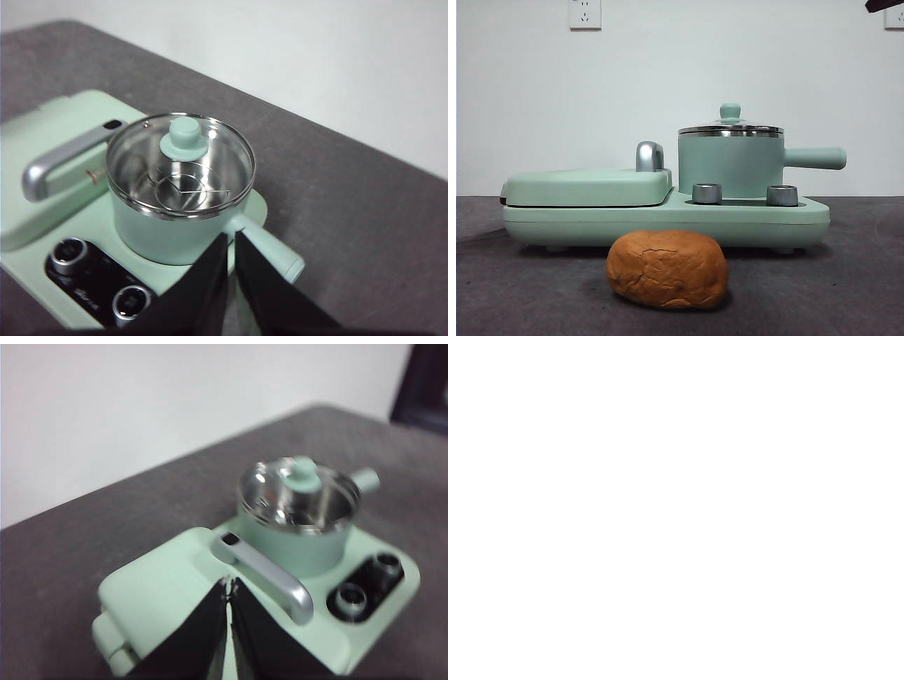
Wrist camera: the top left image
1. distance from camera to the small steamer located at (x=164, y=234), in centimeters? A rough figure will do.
Maybe 30 cm.
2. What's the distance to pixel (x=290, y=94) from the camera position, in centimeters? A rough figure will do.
Pixel (x=290, y=94) sits about 70 cm away.
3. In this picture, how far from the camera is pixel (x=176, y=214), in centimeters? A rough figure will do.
I'd estimate 28 cm.
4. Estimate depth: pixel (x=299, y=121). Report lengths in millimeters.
Maybe 692 mm.
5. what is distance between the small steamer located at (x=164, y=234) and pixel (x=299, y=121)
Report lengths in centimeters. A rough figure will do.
Roughly 48 cm in a straight line.
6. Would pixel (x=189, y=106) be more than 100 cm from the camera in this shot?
No
